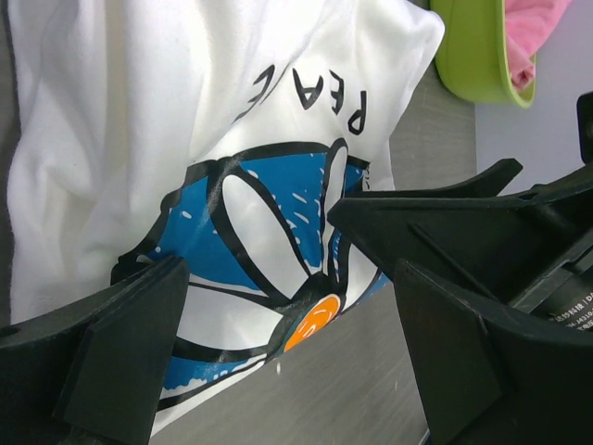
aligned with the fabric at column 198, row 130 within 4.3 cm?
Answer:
no
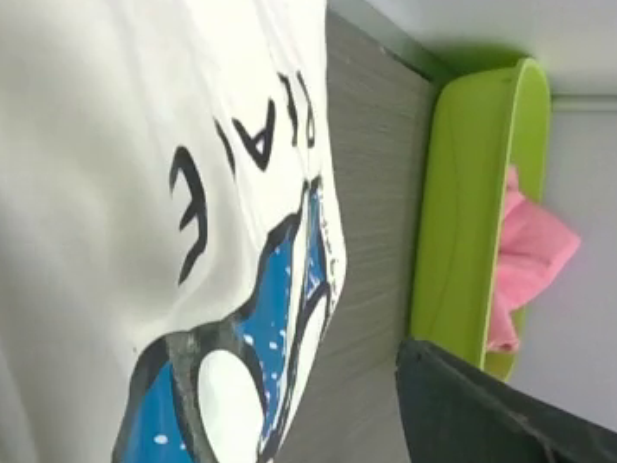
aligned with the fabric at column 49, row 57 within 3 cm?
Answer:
no
